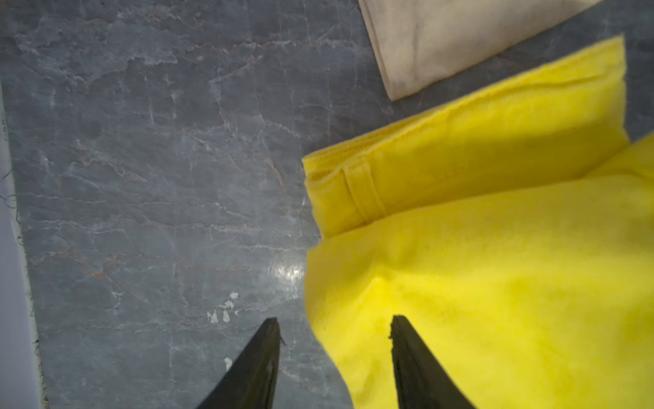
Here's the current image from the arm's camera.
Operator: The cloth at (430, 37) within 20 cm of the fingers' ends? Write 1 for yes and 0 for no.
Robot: 1
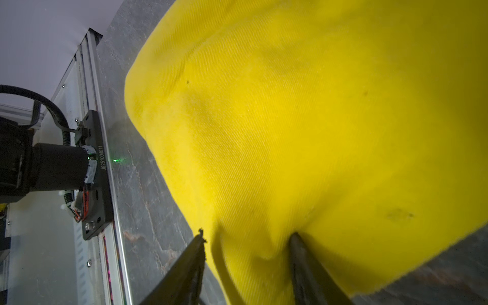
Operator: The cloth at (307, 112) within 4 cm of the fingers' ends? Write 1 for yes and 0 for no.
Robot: 0
